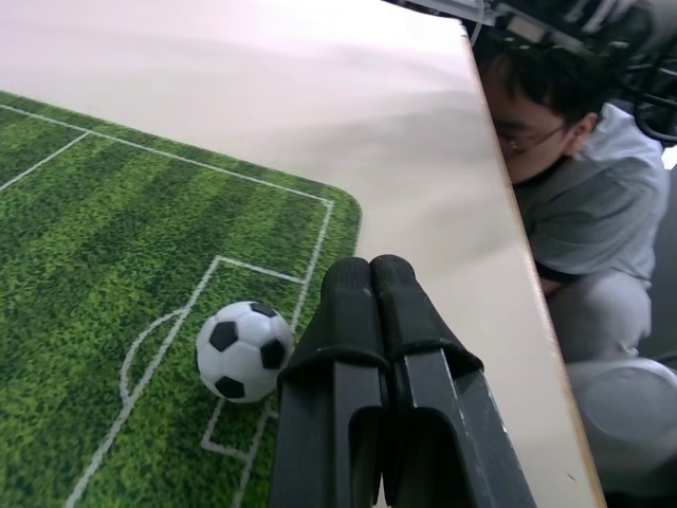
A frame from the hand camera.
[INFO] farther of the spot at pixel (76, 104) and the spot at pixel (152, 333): spot at pixel (76, 104)
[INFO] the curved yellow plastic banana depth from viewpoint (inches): Curved yellow plastic banana not visible
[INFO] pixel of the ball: (243, 350)
